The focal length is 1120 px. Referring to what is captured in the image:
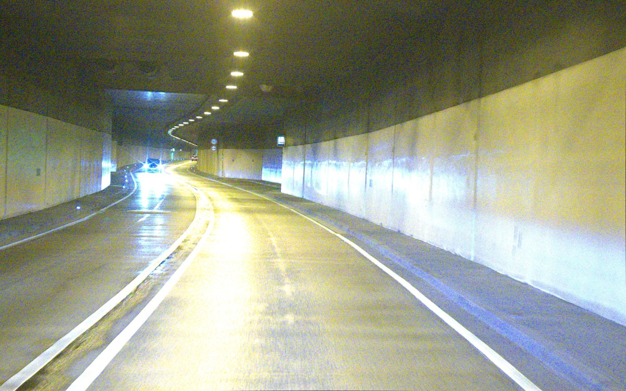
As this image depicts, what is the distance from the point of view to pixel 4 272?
1656 centimetres

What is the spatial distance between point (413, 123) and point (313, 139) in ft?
91.5

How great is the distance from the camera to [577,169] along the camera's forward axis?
12634 mm

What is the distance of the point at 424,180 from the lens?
2452 centimetres

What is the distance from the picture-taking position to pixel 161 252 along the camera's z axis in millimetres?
20364

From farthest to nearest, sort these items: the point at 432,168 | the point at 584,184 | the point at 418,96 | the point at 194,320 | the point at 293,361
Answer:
the point at 418,96 → the point at 432,168 → the point at 584,184 → the point at 194,320 → the point at 293,361

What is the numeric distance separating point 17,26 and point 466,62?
1231cm

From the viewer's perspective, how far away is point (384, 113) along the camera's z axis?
1285 inches

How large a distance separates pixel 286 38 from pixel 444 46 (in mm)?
7932

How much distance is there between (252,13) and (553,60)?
33.5ft

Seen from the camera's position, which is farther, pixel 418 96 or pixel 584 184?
pixel 418 96

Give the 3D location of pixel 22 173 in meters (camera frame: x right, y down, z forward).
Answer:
(-7.22, -0.46, 27.99)

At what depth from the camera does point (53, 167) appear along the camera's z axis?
3266 cm

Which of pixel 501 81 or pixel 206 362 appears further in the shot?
pixel 501 81

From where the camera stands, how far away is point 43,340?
33.4 feet

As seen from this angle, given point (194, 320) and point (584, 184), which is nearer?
point (194, 320)

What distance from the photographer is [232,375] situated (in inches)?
335

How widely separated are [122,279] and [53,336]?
16.7 ft

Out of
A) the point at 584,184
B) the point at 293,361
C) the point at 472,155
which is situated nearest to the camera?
the point at 293,361

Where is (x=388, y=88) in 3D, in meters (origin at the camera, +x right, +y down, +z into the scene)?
(2.21, -2.90, 31.70)

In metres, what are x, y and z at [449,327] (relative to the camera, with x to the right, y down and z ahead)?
(1.35, 1.32, 10.90)

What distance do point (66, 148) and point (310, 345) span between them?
89.7 feet

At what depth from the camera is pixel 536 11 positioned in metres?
14.4
